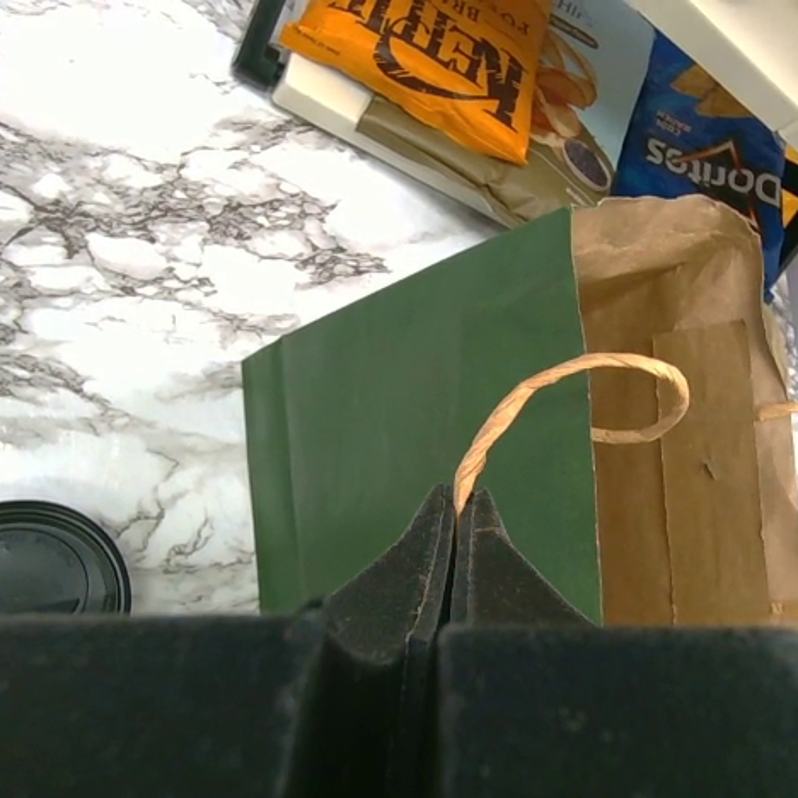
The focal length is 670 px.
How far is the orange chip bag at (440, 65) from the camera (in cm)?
44.9
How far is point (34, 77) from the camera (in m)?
0.350
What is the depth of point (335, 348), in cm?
28.4
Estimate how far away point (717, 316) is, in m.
0.252
